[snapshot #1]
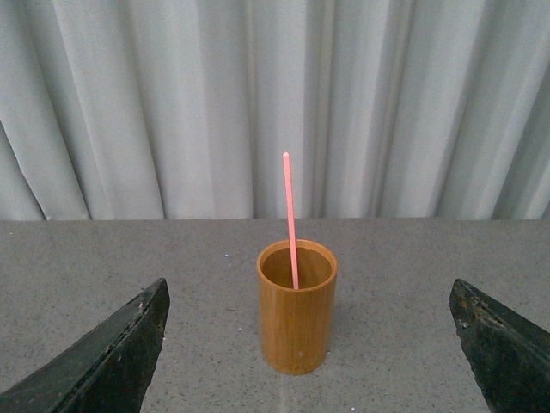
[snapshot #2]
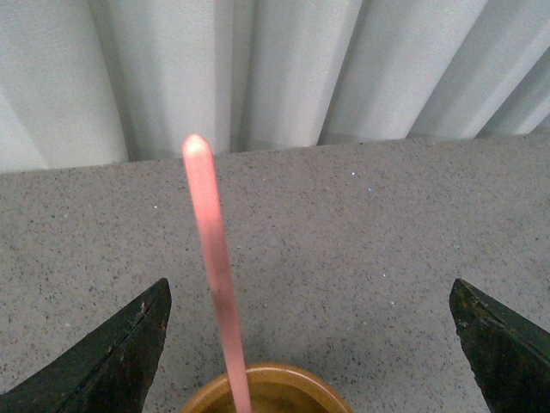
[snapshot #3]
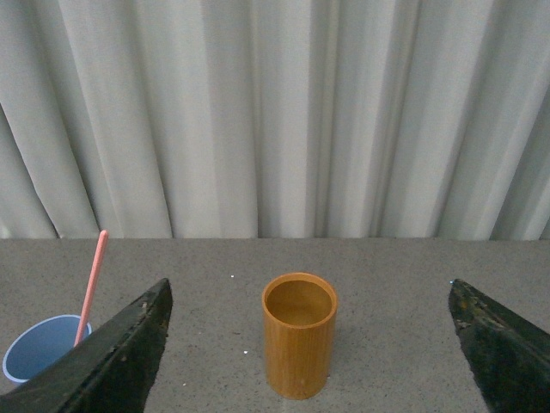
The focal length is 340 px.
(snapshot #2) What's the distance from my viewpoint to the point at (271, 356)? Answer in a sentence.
As far as I can tell, the point at (271, 356) is 0.265 m from the camera.
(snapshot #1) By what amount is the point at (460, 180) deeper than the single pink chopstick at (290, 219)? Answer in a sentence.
The range offset of the point at (460, 180) beyond the single pink chopstick at (290, 219) is 0.300 m.
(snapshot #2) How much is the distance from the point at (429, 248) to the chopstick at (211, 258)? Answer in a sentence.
The actual distance between the point at (429, 248) and the chopstick at (211, 258) is close to 0.312 m.
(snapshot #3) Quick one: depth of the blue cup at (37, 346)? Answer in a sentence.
Looking through the camera, the blue cup at (37, 346) is about 0.368 m away.
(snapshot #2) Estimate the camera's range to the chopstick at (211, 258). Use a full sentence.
The distance between the camera and the chopstick at (211, 258) comes out to 0.097 m.
